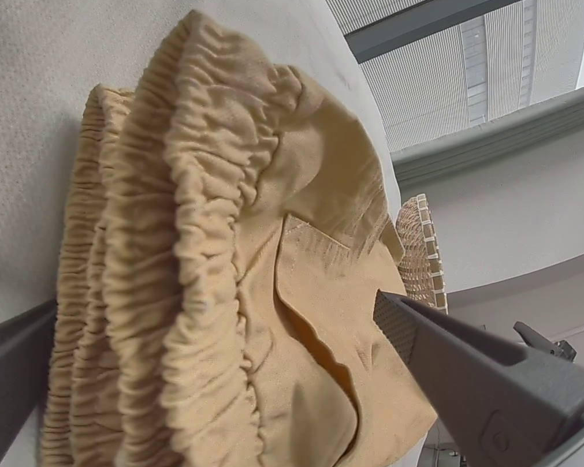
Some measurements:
### how much further is the surface at (409, 82) than the surface at (15, 112) from the cam
A: 36 cm
B: 135 cm
C: 18 cm
D: 70 cm
B: 135 cm

### depth from camera for the surface at (497, 210)
A: 113 cm
B: 180 cm
B: 180 cm

### Say the depth of the surface at (88, 67).
A: 4 cm
B: 7 cm
C: 13 cm
D: 23 cm
B: 7 cm

### How far away from the viewer does the surface at (40, 127) sit?
A: 6 cm
B: 3 cm
C: 2 cm
D: 4 cm
A: 6 cm

### Report the depth value at the surface at (53, 134).
A: 6 cm
B: 13 cm
C: 3 cm
A: 6 cm

### Estimate how far from the lens the surface at (59, 110) is.
A: 6 cm
B: 8 cm
C: 12 cm
A: 6 cm

